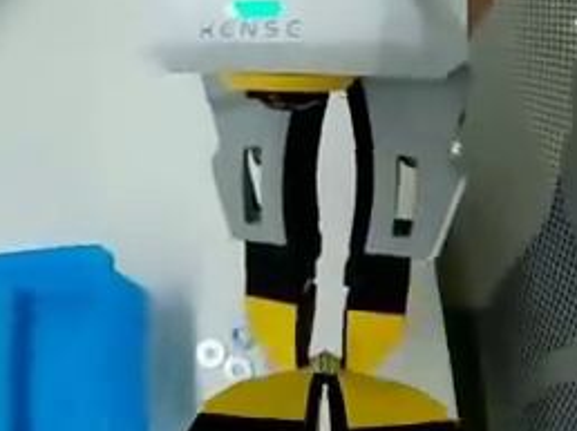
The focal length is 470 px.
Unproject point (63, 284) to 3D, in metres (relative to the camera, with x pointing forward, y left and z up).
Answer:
(0.268, 0.139, -0.047)

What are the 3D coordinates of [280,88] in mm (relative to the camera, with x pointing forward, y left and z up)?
(86, 2, 24)

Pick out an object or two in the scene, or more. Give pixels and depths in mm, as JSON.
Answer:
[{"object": "washers", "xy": [213, 353], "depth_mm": 253}]

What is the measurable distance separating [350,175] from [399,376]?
0.120 metres

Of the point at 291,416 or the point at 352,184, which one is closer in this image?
the point at 291,416

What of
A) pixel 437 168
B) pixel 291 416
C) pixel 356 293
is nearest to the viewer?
pixel 291 416

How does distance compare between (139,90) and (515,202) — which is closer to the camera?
(515,202)

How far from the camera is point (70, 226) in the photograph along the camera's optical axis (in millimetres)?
307

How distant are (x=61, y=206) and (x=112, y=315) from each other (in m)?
0.125

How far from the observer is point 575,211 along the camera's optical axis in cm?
21.6

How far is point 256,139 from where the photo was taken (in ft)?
0.498

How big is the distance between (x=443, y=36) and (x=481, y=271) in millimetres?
204

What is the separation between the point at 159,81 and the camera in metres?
0.344

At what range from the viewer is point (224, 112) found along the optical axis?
15.2 cm

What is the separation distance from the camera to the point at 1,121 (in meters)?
0.371

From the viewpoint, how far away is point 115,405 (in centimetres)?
21.2

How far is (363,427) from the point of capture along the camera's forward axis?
0.084m
